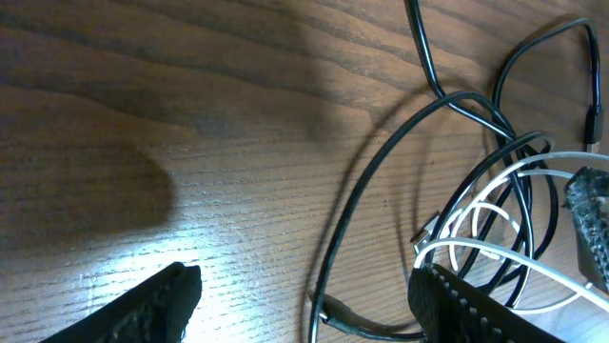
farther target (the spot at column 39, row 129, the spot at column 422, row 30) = spot at column 422, row 30
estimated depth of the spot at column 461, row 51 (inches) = 7
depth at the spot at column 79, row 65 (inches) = 3
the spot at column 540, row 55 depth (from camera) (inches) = 8
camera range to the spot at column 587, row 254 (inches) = 6
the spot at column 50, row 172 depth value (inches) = 4
